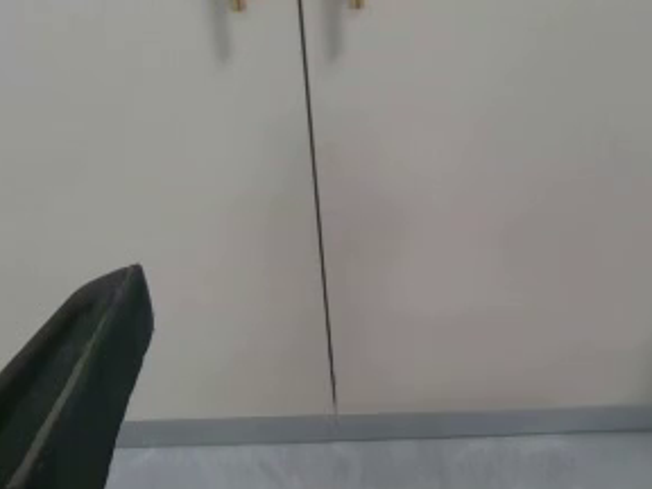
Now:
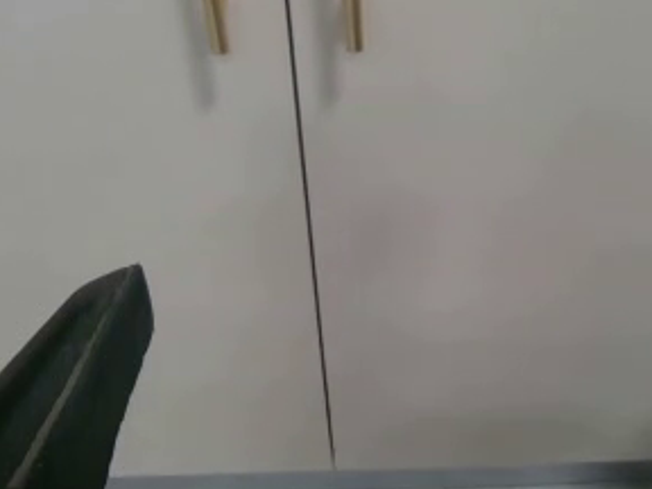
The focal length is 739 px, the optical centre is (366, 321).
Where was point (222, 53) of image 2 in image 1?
[239, 10]
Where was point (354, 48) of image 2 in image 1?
[355, 6]
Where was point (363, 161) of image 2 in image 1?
[363, 113]
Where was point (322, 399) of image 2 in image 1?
[325, 344]
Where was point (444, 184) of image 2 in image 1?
[436, 135]
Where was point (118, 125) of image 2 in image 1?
[145, 78]
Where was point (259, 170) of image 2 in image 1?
[270, 121]
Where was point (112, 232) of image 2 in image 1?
[136, 179]
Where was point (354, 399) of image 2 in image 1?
[354, 344]
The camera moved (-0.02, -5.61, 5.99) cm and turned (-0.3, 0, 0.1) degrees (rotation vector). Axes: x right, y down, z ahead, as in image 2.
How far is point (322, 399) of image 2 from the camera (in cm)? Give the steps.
Match in image 1: (325, 344)
Lens distortion: small
With the camera's turn undone = (325, 344) rotated by (0.3, 0, -0.1) degrees = (325, 340)
Parallax in y = 340 - 399 = -59 px
Pixels from centre = 340 - 321 = 19 px
Depth = (focal length * move down - pixels from centre * move ahead) / parallax = (739 * (-5.61) - 19 * 5.99) / (-59) = (-4145.79 - 113.81) / (-59) = -4259.6 / (-59) = 72.2 cm
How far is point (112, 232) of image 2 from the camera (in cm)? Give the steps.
Match in image 1: (136, 179)
Lens distortion: small
With the camera's turn undone = (136, 179) rotated by (0.3, 0, -0.1) degrees = (136, 175)
Parallax in y = 175 - 232 = -57 px
Pixels from centre = 175 - 321 = -146 px
Depth = (focal length * move down - pixels from centre * move ahead) / parallax = (739 * (-5.61) - (-146) * 5.99) / (-57) = (-4145.79 - (-874.54)) / (-57) = -3271.25 / (-57) = 57.4 cm
